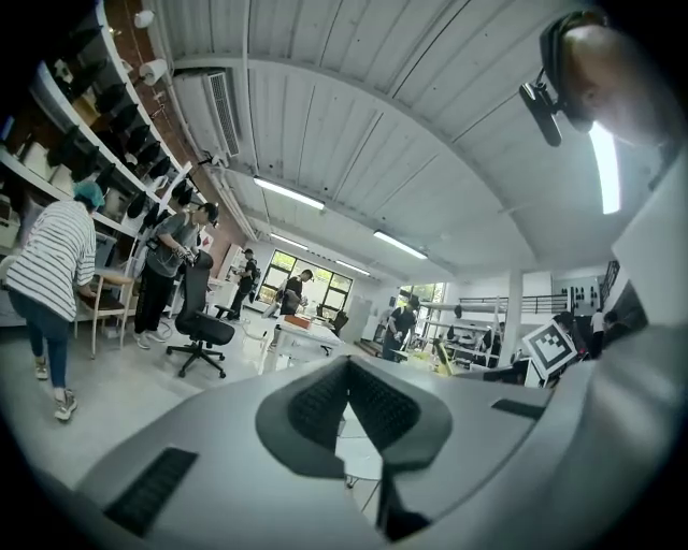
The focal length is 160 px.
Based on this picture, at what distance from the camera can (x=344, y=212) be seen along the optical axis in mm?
2797

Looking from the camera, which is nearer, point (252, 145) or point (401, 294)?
point (252, 145)

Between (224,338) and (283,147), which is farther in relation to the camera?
(283,147)

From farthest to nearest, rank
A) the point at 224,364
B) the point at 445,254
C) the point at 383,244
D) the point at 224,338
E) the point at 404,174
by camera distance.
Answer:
the point at 383,244 → the point at 445,254 → the point at 404,174 → the point at 224,364 → the point at 224,338

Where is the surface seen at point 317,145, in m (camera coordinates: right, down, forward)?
(-0.334, -1.665, 1.727)

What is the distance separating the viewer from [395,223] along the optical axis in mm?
2876

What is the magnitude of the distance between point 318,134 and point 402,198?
143.8cm

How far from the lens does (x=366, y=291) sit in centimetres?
543.4

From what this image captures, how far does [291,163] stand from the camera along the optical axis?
2130mm

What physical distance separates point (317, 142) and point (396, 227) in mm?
1995

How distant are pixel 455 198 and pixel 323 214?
2475mm

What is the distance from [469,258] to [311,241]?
391.7cm

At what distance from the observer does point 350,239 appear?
4049mm

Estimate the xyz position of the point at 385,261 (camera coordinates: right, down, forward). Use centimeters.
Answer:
(122.8, -40.9, 467.2)

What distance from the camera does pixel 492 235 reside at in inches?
81.50

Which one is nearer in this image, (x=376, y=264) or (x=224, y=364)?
(x=224, y=364)

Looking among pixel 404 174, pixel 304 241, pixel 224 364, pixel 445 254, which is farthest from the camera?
pixel 304 241

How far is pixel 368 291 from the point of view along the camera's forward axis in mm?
5437

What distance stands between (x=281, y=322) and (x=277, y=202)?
2.963 meters

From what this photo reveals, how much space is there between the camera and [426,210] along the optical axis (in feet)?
7.334

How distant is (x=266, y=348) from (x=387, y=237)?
283.5 centimetres

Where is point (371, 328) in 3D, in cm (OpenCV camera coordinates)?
(95.1, 182.7, 537.4)

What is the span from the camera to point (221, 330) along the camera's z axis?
4.419 ft
